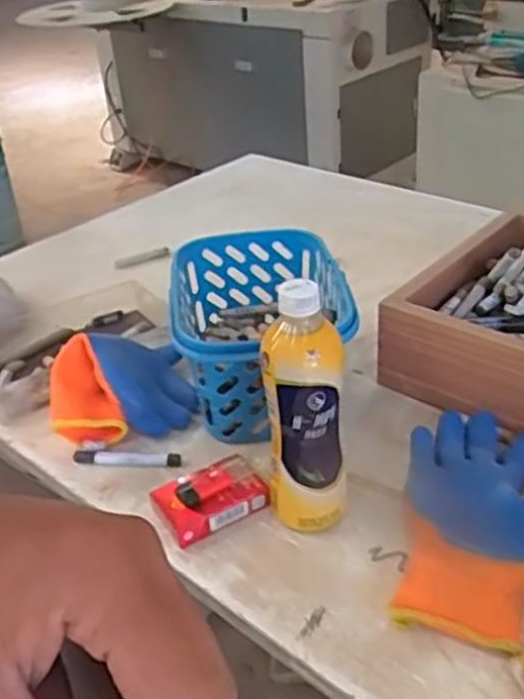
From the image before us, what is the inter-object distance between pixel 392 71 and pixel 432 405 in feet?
7.30

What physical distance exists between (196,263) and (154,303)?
0.369 feet

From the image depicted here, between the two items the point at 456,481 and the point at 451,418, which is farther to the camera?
the point at 451,418

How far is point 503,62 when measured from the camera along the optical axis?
203.0cm

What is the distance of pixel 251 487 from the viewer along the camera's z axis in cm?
65.3

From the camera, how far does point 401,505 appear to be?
2.103 feet

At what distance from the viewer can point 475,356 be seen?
0.69 metres

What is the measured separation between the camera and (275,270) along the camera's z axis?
2.807 feet

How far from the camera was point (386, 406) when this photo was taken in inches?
30.45

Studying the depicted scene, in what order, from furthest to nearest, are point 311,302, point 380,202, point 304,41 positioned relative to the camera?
point 304,41
point 380,202
point 311,302

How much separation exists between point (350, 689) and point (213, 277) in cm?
47.2

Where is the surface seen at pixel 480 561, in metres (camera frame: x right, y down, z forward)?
(0.164, 0.159, 0.569)

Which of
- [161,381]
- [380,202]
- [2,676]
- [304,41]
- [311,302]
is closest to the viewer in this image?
[2,676]

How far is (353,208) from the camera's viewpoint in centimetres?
121.3

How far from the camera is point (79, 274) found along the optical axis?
1082mm

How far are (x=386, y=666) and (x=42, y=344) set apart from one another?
530 millimetres

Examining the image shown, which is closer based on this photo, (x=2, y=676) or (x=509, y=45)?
(x=2, y=676)

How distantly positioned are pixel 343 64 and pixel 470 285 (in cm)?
198.1

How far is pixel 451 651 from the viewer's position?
53.3 centimetres

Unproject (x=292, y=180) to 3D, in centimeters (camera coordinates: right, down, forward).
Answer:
(5.4, -30.4, 132.6)

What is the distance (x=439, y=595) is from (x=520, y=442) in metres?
0.20

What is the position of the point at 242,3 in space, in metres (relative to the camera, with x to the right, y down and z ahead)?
(-0.068, -1.227, 2.602)

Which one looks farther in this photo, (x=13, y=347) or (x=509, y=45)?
(x=509, y=45)
